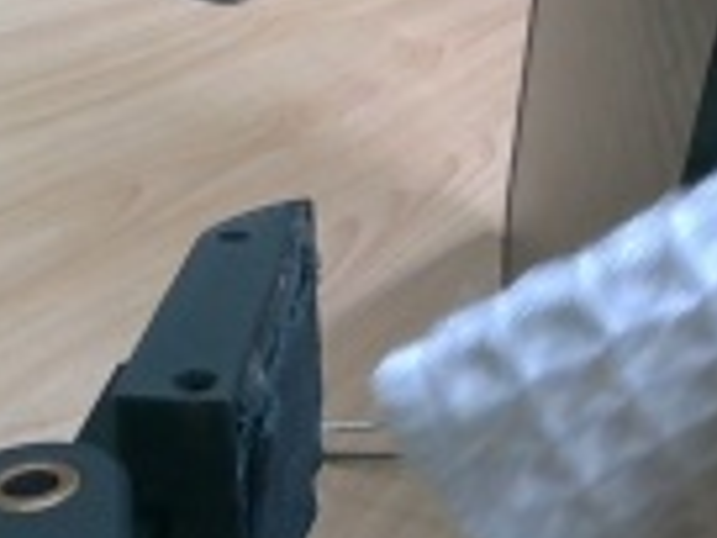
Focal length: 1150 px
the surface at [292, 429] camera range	4in.
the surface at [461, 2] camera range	26in.
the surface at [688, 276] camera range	5in.
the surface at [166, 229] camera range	18in.
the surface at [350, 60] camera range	23in.
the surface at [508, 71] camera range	25in.
